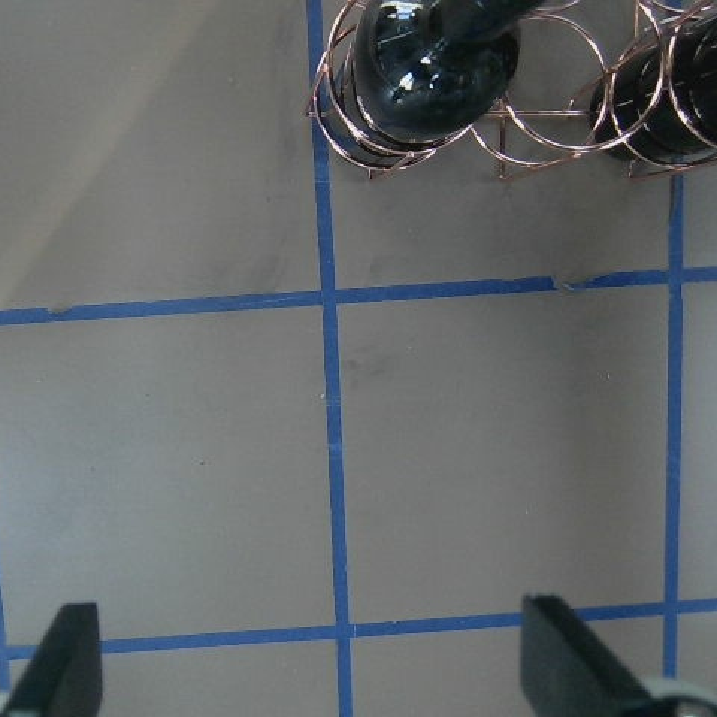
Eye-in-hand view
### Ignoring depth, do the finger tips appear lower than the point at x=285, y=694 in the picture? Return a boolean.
False

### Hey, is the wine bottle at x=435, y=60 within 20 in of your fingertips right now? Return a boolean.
True

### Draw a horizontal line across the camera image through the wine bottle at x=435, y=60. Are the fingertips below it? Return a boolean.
True

